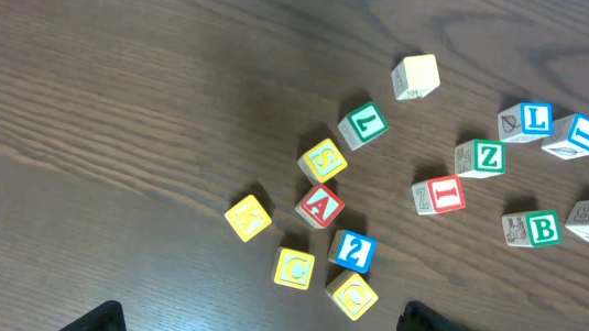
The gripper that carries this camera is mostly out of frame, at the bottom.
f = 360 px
**Along the tool's pointing axis, how far past the tip is the yellow cube at x=248, y=217? (in meters)**
Close to 0.195 meters.

**How far sideways, vertically and forward or back is the block at x=414, y=75 from the tool tip? (in meters)**
Estimate: 0.142 meters to the right, 0.028 meters up and 0.270 meters forward.

**Is the yellow cube at x=248, y=217 on the gripper's line, within 0.03 meters?**
no

